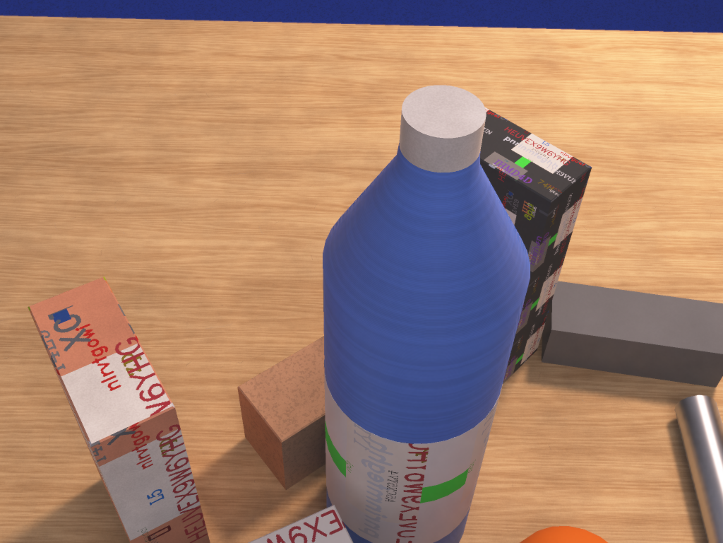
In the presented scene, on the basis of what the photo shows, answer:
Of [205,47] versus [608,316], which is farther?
[205,47]

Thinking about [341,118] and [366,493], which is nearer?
[366,493]

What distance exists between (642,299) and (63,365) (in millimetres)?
397

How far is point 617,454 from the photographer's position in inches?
22.30

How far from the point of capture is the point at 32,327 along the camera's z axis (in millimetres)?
624

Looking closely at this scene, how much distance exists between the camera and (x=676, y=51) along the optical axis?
2.862ft

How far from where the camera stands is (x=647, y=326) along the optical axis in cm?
58.9

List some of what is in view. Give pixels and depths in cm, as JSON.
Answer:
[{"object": "block", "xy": [635, 334], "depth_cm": 58.5}]

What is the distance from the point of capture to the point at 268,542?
43.1 cm

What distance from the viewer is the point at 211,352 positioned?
24.14 inches

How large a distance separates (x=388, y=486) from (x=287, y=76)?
0.508 meters

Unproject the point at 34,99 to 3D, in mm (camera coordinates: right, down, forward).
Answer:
(-304, -160, 798)

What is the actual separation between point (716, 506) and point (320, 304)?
30.0cm

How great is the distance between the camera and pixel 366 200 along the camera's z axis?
33.8cm

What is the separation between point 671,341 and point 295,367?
25.6cm

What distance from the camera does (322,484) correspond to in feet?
1.796

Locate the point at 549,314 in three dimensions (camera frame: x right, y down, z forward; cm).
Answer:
(13.3, 3.0, 60.6)

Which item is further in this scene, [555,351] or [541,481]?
[555,351]
